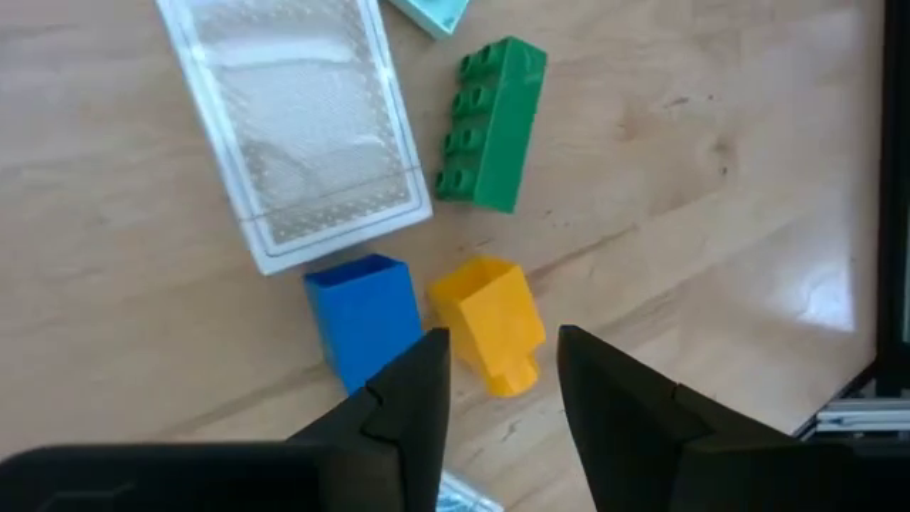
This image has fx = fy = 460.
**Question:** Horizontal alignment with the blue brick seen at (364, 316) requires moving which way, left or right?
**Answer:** Relative to my fingers, the blue brick seen at (364, 316) is on my left.

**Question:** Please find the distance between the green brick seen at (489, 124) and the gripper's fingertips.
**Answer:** Measured from the fingertips, the green brick seen at (489, 124) is 9.2 centimetres away.

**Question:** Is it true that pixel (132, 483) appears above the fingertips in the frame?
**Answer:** No.

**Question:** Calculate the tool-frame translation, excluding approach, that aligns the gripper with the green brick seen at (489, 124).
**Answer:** The sideways and vertical offset from the gripper's axis to the green brick seen at (489, 124) is 0.1 centimetres to the right and 4.5 centimetres up.

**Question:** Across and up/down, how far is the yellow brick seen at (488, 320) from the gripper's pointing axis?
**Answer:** To center the yellow brick seen at (488, 320) on the tool axis, the gripper moves 0.1 centimetres to the right and 2.8 centimetres down.

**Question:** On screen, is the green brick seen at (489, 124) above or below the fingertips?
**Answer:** The green brick seen at (489, 124) appears above the fingertips in the photo.

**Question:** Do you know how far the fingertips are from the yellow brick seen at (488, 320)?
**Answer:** The yellow brick seen at (488, 320) lies roughly 7.1 centimetres from the fingertips.

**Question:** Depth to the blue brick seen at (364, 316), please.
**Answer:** Along the camera's viewing axis, the blue brick seen at (364, 316) is 15.6 centimetres out.

